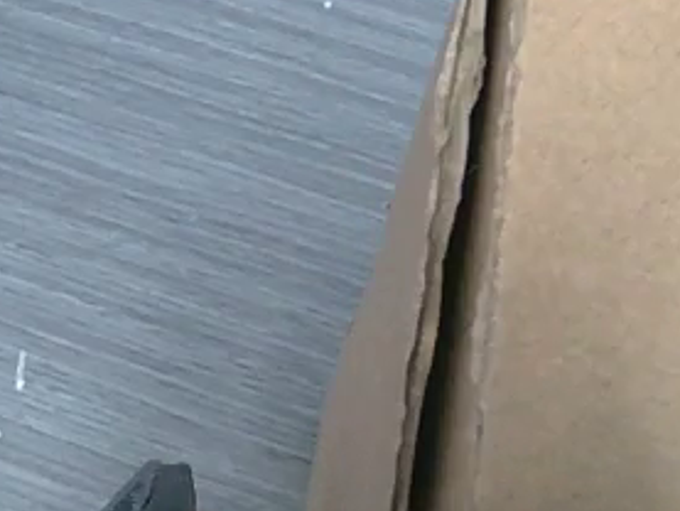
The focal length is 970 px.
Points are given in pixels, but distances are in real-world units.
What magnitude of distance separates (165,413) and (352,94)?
0.360 feet

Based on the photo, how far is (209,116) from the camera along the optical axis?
0.934 ft

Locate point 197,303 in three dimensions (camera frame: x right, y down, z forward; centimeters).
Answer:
(-3.9, 1.3, 26.0)

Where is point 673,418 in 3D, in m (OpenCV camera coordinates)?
(0.027, 0.014, 0.079)

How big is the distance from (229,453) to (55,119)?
0.363 feet

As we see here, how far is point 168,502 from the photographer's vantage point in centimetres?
12.7

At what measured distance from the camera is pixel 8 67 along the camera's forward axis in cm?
28.6

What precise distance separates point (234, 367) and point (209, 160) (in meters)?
0.062

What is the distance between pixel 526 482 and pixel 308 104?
0.223 meters

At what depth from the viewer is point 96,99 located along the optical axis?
0.284 metres

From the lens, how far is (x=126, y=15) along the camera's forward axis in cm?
29.7

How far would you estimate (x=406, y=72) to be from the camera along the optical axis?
0.296m

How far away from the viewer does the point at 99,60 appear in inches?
11.42

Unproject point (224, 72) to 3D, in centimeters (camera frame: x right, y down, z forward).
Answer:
(-3.4, -5.3, 29.1)

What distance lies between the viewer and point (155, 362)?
0.252 m

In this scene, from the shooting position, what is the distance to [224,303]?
0.261 metres
